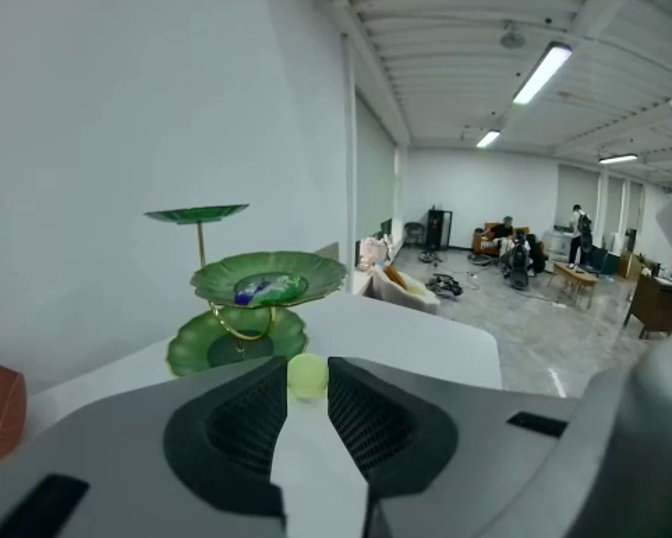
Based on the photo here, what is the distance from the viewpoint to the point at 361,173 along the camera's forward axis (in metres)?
2.339

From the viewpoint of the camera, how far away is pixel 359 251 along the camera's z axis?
280.8cm

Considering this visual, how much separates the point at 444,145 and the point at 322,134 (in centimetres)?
462.2

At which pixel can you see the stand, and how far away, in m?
(262, 304), 0.194 m

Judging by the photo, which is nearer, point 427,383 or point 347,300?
point 427,383

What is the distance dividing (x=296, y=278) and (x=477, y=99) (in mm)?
3918

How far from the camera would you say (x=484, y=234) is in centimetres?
443.3

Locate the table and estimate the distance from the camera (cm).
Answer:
(428,332), 44.6 cm

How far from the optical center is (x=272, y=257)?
0.357 metres

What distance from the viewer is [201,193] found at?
0.519 m

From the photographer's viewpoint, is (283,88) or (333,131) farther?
(333,131)

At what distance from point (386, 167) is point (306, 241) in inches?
121.91

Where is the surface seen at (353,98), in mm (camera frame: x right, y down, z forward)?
(177, -1350, 1383)

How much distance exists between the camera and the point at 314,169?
1.088 metres

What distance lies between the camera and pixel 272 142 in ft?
2.460

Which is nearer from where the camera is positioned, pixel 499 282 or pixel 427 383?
pixel 427 383

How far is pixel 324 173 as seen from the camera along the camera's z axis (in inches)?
47.01

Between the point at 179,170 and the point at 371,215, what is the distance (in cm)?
268.8

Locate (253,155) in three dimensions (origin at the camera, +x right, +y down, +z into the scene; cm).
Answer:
(-29.9, -42.3, 67.2)

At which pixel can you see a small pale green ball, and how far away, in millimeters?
(306, 374), 105 millimeters
